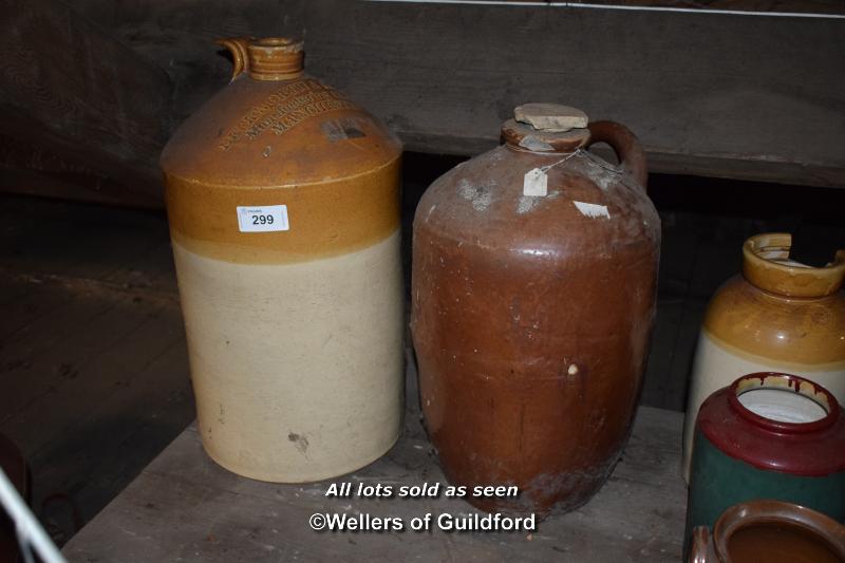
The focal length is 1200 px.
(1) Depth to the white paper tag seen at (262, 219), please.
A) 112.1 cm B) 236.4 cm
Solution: A)
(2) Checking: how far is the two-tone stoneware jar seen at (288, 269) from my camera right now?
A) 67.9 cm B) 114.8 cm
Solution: B)
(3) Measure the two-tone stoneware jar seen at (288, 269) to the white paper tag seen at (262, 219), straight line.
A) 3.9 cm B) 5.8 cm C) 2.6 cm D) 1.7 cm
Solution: B)
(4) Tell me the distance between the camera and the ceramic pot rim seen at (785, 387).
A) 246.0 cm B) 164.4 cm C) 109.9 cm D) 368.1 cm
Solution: C)
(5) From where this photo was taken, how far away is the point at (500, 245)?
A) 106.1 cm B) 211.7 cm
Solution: A)
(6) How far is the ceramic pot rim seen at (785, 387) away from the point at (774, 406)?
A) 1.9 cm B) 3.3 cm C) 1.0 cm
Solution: B)
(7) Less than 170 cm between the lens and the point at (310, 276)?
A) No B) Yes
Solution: B)
